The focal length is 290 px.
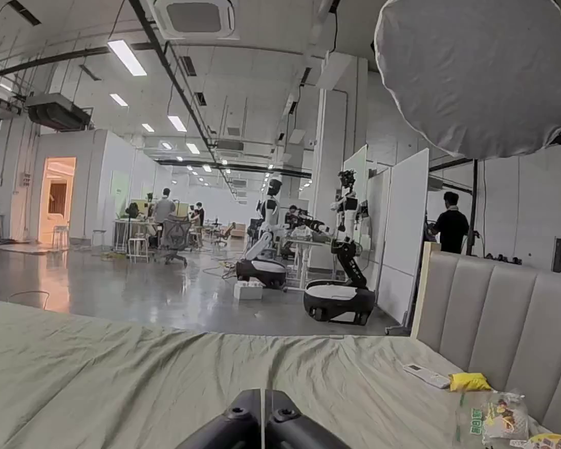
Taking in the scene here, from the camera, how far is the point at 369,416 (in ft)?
1.65

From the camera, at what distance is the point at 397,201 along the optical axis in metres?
3.18

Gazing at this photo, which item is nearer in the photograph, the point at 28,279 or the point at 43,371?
the point at 43,371

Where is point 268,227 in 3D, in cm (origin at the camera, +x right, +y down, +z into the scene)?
(-16.5, 3.3, 402.3)

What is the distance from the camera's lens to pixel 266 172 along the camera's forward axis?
24.277 ft

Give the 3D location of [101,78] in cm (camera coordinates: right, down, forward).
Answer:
(-451.0, -399.7, 609.9)

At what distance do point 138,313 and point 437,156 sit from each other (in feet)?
30.75

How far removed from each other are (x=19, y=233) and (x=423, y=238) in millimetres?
8277

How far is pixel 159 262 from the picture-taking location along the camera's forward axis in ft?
17.34

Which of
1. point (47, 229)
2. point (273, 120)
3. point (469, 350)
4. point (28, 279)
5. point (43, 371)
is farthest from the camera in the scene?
point (273, 120)

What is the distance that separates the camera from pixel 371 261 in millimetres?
3766

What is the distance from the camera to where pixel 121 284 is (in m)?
3.41

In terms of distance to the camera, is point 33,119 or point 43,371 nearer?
point 43,371

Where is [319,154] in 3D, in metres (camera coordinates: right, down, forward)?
(0.854, -1.540, 6.243)

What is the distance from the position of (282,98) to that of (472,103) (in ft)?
23.34

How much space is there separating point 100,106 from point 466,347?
28.222 ft

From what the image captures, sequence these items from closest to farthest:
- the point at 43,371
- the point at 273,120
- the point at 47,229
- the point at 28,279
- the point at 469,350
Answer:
1. the point at 43,371
2. the point at 469,350
3. the point at 28,279
4. the point at 47,229
5. the point at 273,120

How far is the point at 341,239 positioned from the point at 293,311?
3.105 ft

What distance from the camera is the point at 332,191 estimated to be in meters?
6.14

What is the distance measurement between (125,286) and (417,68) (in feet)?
12.22

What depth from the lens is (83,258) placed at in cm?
474.3

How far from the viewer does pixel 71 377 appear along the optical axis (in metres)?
0.47
